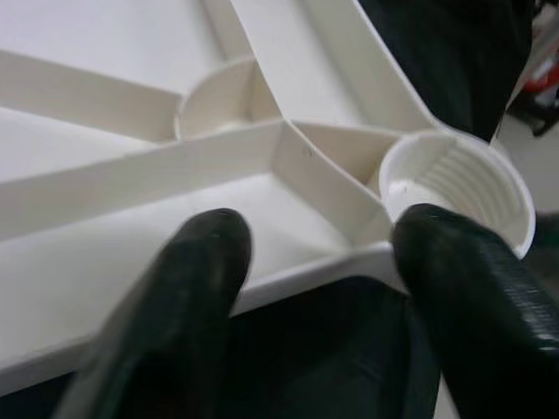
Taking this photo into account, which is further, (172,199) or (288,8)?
(288,8)

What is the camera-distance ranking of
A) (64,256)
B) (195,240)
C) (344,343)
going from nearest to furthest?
(195,240), (64,256), (344,343)

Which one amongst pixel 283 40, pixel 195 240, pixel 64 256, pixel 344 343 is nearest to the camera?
pixel 195 240

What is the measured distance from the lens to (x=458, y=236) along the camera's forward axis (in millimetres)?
75

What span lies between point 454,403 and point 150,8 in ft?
0.589

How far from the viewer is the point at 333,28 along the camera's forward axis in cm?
18.8

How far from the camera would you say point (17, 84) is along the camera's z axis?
13.3 cm

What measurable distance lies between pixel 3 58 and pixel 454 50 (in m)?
0.232

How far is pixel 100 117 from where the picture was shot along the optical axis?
139 mm

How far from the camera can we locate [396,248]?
96mm

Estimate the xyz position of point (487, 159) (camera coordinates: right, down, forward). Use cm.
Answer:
(6.8, -1.6, 13.4)

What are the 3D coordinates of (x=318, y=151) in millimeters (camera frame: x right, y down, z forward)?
(13, -20, 138)

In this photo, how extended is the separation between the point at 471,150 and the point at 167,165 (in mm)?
100

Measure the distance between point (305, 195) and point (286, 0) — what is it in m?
0.113

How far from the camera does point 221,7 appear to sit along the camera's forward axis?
17.2 cm

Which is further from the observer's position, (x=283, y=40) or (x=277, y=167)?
(x=283, y=40)

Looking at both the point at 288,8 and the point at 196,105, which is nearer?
the point at 196,105

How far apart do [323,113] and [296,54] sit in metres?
0.035

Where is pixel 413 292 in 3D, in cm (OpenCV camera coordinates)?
(2.8, 1.8, 8.7)

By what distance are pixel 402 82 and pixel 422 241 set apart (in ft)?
0.317

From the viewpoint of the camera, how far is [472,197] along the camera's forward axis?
13.7 centimetres

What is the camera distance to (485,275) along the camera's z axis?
0.213 feet

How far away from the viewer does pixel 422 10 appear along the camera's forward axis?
24.0cm
